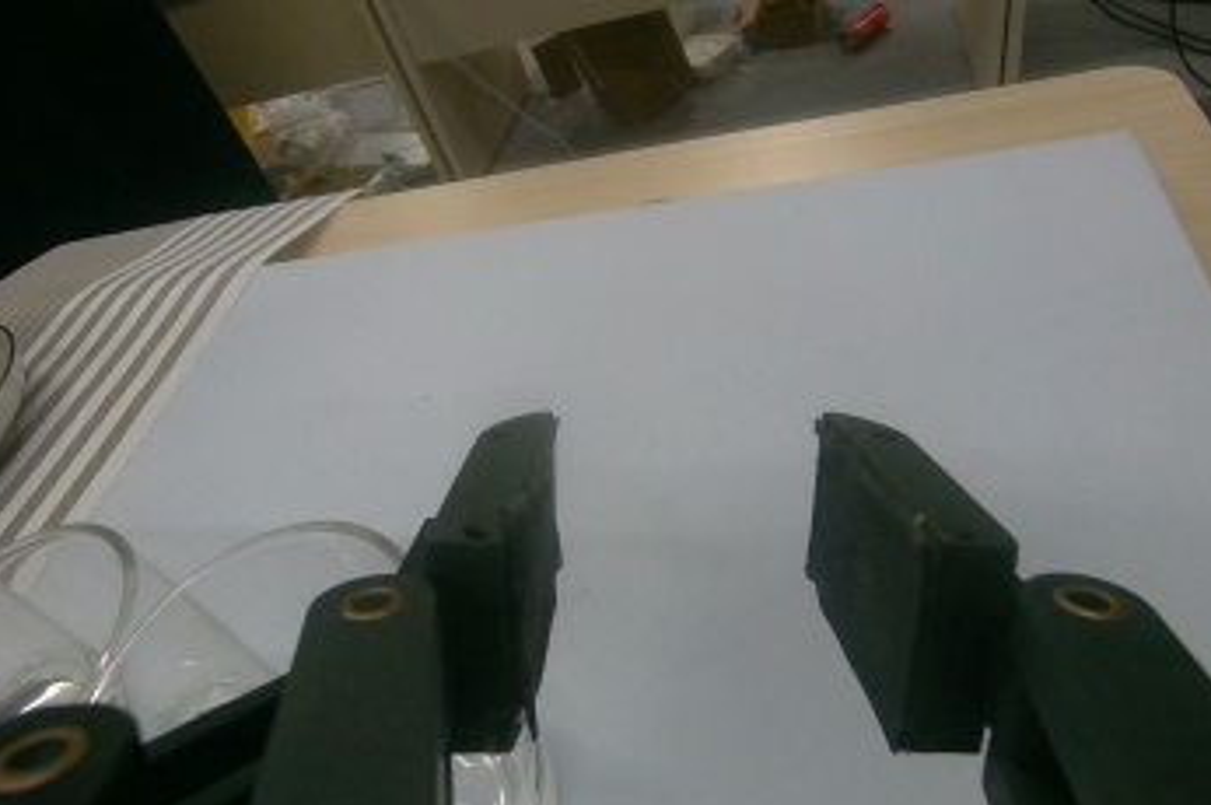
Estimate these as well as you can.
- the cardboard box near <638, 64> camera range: 71.8 in
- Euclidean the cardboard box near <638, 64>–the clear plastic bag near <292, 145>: 44.2 in
